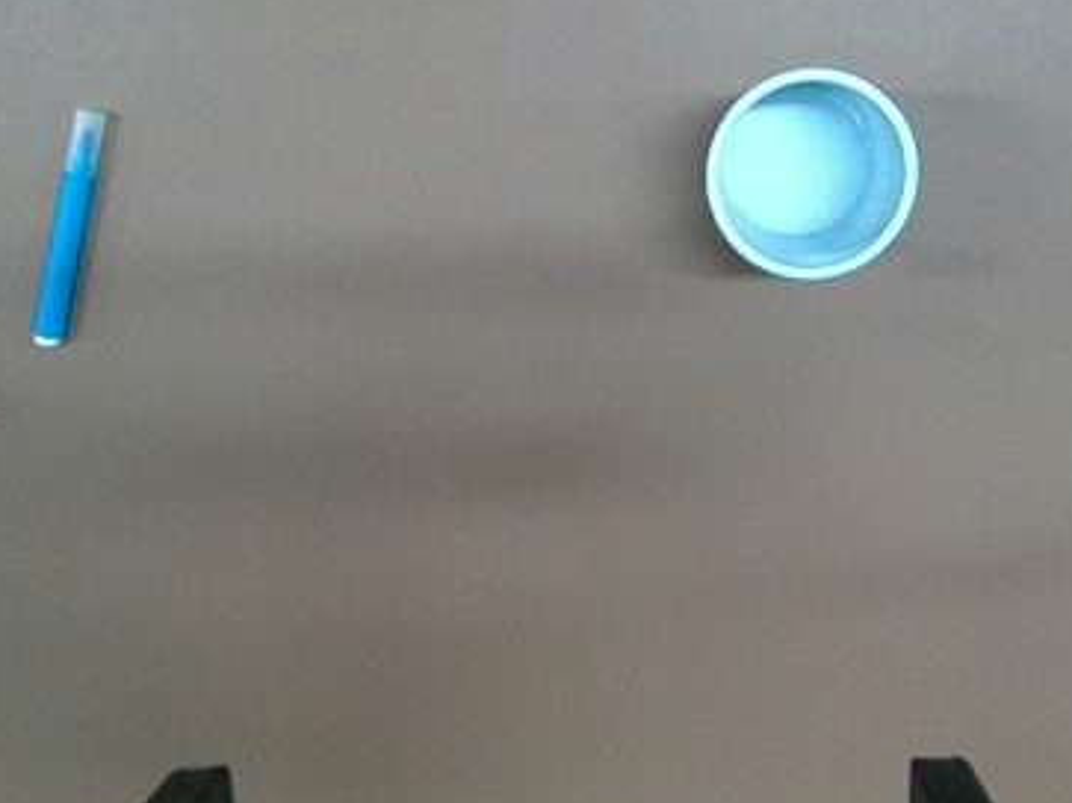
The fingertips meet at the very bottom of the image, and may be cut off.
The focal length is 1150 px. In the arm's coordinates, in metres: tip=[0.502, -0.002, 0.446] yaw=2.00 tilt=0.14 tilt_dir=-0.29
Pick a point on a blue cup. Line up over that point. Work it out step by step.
Blue cup: pixel (813, 178)
Spot straight below the gripper: (703, 287)
Gap right in the picture ≈ 0.056 m
Gap up in the picture ≈ 0.058 m
Picture right, in the arm's axes = (cos(yaw), sin(yaw)) = (cos(2.00), sin(2.00)) = (-0.416, 0.909)
Picture up, in the arm's axes = (-sin(yaw), cos(yaw)) = (-0.909, -0.416)
Move = gap right × picture right + gap up × picture up = 0.056 × (-0.416, 0.909) + 0.058 × (-0.909, -0.416) = (-0.076, 0.027) m
Target = tip + move = (0.502, -0.002) + (-0.076, 0.027) = (0.426, 0.025) m
Length of the move = √((-0.076)² + 0.027²) = 0.081 m
Lined up to begin with (within 0.02 m)? 0.081 ≥ 0.02, so no
